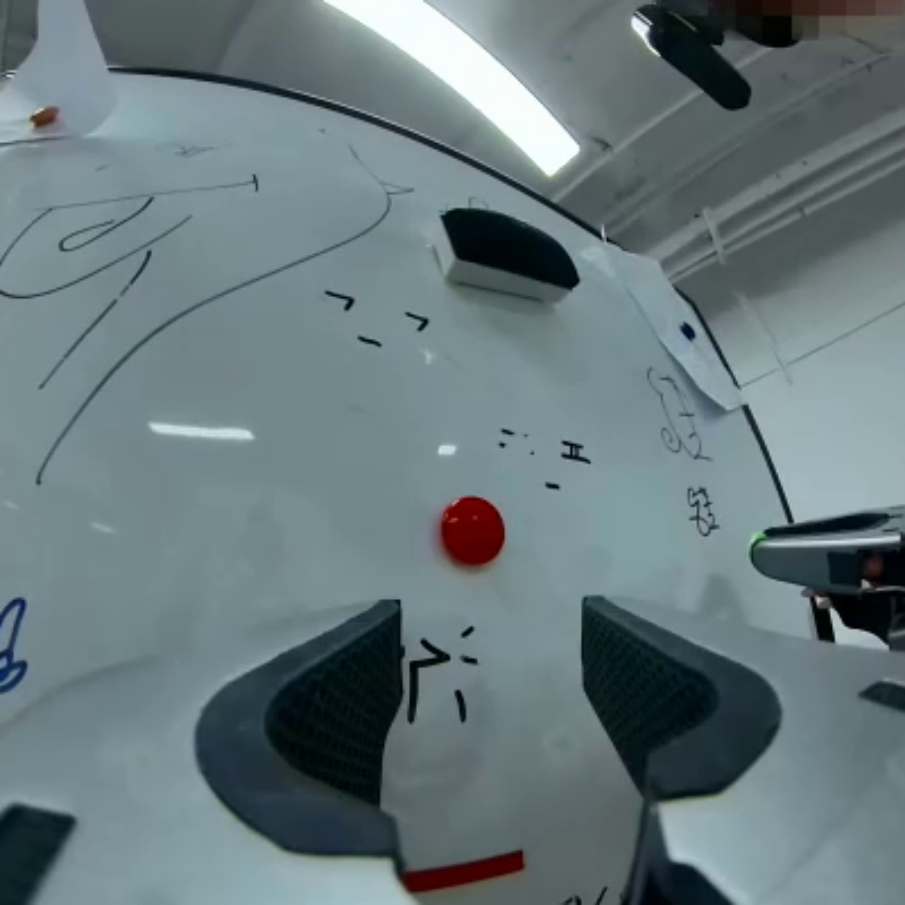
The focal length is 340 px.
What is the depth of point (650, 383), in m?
0.311
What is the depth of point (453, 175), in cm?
32.2
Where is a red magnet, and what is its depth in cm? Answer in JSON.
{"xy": [473, 535], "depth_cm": 14.2}
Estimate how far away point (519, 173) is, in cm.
164.5
